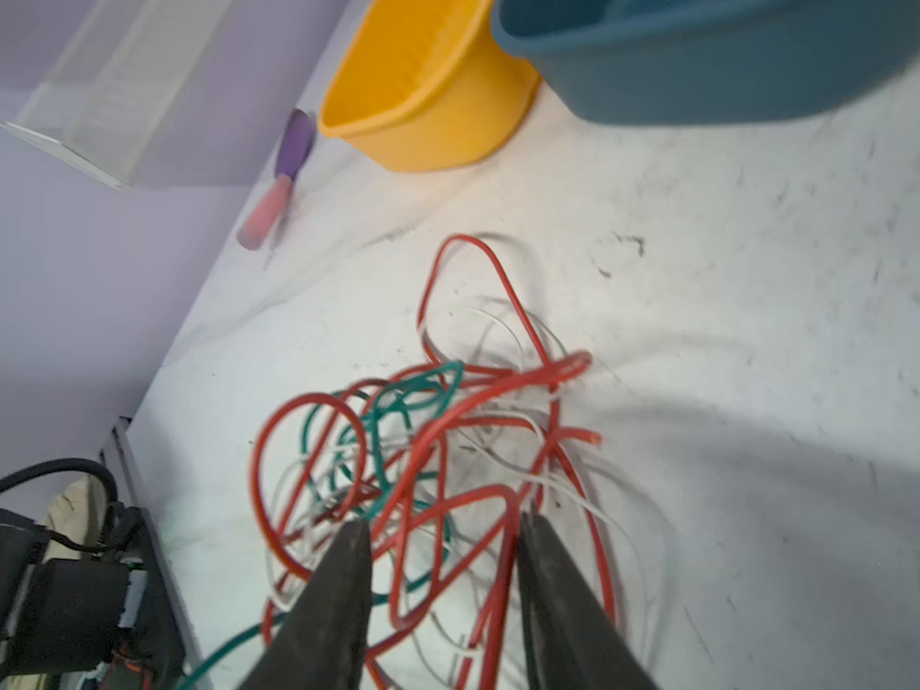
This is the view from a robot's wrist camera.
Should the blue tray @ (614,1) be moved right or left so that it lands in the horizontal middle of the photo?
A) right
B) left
B
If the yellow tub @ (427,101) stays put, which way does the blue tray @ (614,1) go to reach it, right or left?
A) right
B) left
B
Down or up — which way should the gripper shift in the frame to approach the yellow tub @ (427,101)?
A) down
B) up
B
